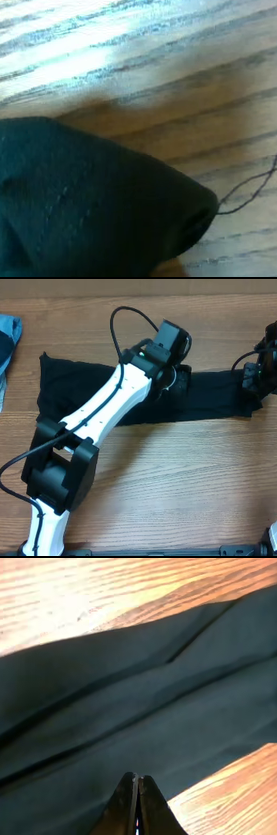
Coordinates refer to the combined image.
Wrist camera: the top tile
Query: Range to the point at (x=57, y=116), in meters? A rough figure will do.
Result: Around 0.11 m.
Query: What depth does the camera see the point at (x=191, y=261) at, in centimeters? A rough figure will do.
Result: I'd estimate 12 cm.
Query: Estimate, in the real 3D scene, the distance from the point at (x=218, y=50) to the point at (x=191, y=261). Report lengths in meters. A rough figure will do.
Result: Close to 0.07 m.
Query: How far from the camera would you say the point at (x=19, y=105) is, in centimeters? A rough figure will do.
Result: Approximately 11 cm.
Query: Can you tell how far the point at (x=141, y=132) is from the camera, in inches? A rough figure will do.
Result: Roughly 4 in from the viewpoint.
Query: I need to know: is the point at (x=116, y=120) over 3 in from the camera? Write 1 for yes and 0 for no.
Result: 1
